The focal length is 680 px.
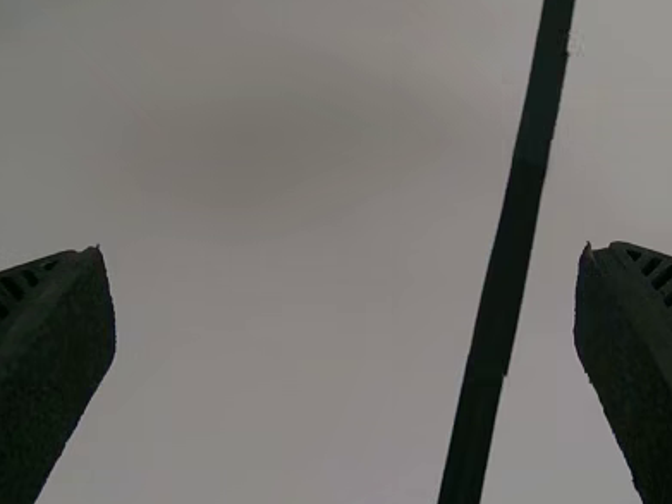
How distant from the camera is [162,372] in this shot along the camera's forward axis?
29.7cm

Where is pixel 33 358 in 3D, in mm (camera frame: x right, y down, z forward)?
(-39, 14, 92)

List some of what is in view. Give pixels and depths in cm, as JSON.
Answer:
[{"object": "cream worktop", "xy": [246, 377], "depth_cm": 29.8}]

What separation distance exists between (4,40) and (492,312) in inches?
10.54

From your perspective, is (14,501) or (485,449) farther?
(485,449)

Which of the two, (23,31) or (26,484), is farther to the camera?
(23,31)

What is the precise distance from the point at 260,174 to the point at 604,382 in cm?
24.2

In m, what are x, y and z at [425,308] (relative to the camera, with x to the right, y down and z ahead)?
(0.042, 0.026, 0.311)

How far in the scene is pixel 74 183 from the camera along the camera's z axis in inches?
12.47

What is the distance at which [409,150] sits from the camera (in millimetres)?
332

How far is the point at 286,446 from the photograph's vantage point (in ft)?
0.956

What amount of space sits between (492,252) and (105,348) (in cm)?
23.4

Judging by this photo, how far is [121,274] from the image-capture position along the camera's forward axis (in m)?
0.307

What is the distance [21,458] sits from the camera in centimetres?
8.9

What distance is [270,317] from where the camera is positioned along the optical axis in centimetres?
30.6

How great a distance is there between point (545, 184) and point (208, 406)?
0.626 ft

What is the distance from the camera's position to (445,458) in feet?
0.964

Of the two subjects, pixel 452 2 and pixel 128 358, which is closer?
pixel 128 358
